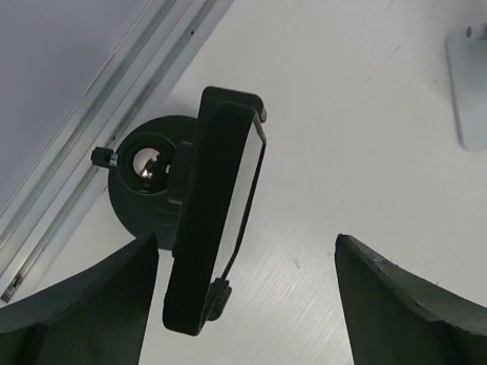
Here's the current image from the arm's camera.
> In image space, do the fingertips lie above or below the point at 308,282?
In the image, the fingertips are above the point at 308,282.
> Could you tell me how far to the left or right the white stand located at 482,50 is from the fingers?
My estimate is 21.3 centimetres to the right.
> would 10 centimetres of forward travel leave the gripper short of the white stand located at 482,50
Yes.
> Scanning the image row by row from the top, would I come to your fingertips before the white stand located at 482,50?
No.
